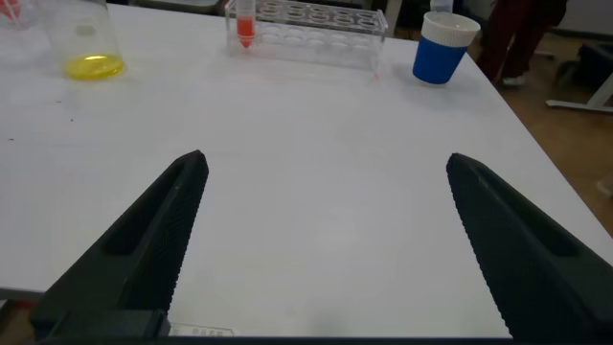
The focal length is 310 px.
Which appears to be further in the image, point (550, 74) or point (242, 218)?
point (550, 74)

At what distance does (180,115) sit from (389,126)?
0.854 ft

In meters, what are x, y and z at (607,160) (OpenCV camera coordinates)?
(1.629, -0.081, 1.652)

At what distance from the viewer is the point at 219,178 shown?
0.31 metres

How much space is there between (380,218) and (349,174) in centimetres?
6.1

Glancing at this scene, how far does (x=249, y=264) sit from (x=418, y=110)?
32.2cm

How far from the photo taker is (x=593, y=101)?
1970 mm

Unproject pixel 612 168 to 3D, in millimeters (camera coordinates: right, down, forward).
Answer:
(1607, -39, 1605)

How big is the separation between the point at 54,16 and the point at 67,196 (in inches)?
9.28

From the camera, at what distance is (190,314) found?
214 mm

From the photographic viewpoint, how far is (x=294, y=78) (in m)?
0.47

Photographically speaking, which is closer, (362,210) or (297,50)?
(362,210)

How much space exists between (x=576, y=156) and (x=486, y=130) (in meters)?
1.74

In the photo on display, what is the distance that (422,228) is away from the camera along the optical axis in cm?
28.7

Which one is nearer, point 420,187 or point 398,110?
point 420,187

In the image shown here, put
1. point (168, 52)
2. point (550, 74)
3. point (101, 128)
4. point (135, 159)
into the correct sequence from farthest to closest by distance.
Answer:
point (550, 74)
point (168, 52)
point (101, 128)
point (135, 159)

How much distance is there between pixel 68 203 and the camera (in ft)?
0.88

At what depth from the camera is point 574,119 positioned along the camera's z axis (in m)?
1.95

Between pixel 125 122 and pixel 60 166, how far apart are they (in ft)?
0.28

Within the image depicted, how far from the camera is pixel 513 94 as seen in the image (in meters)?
2.11

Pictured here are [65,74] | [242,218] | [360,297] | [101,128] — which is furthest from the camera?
[65,74]

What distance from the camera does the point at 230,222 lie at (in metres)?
0.27

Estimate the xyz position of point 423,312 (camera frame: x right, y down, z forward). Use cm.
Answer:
(8.9, 10.2, 23.0)
